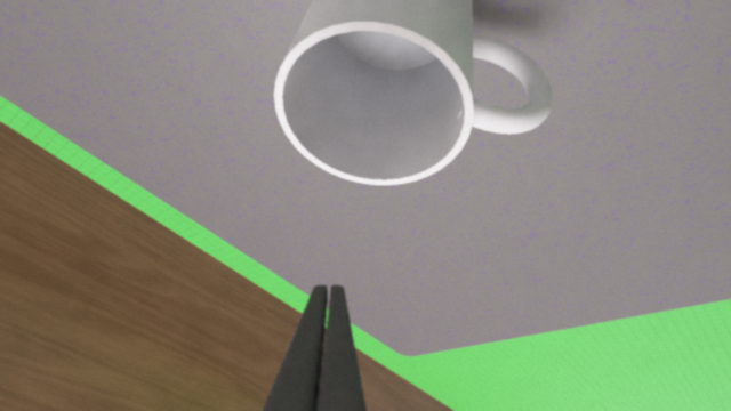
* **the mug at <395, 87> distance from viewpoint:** 9 inches
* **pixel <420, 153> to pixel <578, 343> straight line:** 14 inches
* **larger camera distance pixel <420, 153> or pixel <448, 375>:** Pixel <448, 375>
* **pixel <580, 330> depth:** 17 inches
